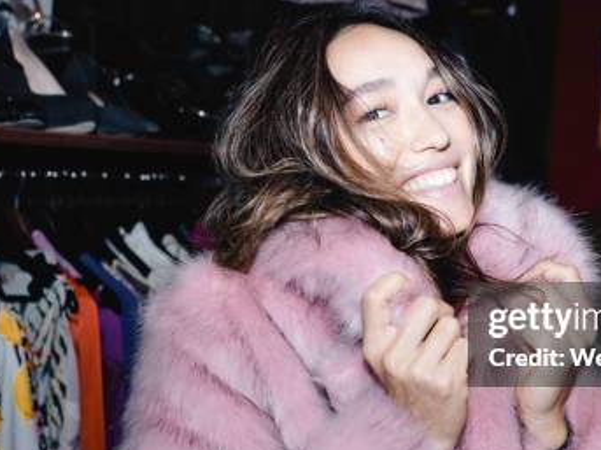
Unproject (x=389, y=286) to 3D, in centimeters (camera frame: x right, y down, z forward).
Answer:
(9, 6, 80)

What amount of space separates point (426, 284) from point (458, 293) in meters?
0.08

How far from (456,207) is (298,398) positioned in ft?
0.95

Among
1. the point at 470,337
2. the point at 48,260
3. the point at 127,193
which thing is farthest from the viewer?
the point at 127,193

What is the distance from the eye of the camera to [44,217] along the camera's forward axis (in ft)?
5.15

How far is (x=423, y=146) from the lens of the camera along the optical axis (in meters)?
0.88

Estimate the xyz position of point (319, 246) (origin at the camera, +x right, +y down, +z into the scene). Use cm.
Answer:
(2, 2, 89)

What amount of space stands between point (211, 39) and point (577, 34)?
1455 millimetres

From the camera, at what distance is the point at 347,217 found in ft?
3.01

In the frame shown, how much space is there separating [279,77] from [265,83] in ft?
0.07

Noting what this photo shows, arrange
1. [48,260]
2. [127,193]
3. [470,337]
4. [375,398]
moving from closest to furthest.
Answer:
[375,398], [470,337], [48,260], [127,193]

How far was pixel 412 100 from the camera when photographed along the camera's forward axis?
896mm

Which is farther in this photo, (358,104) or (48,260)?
(48,260)

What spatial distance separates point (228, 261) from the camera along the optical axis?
908 mm

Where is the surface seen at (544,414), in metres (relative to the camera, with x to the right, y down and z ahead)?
(0.27, 0.21, 0.87)

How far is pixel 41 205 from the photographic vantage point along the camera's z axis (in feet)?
5.23

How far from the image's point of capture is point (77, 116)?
1400mm

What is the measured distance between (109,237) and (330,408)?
1009 millimetres

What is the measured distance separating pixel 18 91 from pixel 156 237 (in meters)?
0.57

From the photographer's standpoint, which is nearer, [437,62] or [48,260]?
[437,62]

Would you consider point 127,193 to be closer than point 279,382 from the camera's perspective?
No

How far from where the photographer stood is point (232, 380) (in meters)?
0.82

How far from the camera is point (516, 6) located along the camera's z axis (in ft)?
8.23
